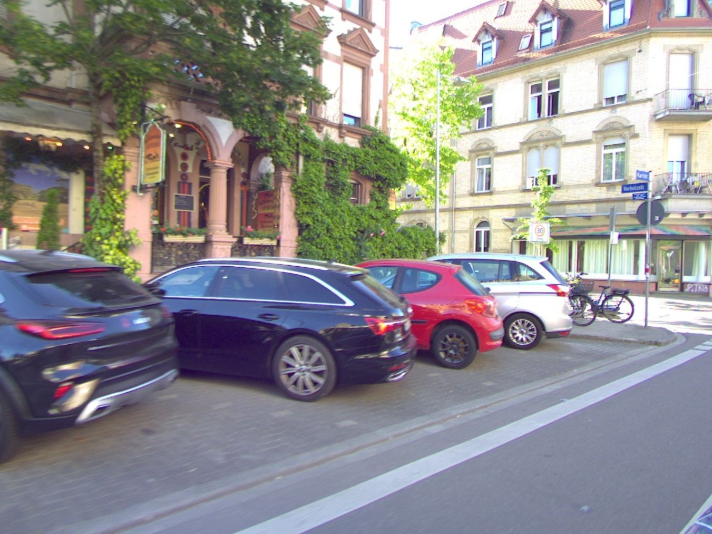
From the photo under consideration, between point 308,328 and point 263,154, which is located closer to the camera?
point 308,328

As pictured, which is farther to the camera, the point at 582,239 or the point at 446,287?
the point at 582,239

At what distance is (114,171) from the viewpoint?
978 cm

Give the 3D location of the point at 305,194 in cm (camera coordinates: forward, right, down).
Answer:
(1280, -125, -171)

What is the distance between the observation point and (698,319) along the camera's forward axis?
15.4 metres

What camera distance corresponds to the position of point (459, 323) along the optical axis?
7654 millimetres

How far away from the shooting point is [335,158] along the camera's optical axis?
16.4 m

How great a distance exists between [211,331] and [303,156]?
791 cm

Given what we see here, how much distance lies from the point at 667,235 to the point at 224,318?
26739 mm

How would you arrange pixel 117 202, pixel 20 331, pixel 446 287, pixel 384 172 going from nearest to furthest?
1. pixel 20 331
2. pixel 446 287
3. pixel 117 202
4. pixel 384 172

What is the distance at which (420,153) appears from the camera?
19.7 m

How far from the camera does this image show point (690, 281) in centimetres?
2751

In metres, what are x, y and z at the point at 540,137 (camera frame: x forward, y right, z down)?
(30.42, 10.11, -6.93)

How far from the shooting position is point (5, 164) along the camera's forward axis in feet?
32.0

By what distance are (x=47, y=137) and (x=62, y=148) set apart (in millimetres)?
635

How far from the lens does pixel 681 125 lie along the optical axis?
26907 millimetres

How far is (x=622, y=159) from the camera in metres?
28.2

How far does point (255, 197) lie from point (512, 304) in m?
7.42

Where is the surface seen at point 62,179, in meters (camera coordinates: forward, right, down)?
(10.66, -6.35, -1.83)

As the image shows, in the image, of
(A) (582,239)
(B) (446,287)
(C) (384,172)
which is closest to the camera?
(B) (446,287)

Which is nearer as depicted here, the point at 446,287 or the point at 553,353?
the point at 446,287

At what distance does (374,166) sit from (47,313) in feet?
47.9

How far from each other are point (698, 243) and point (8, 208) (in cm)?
3248
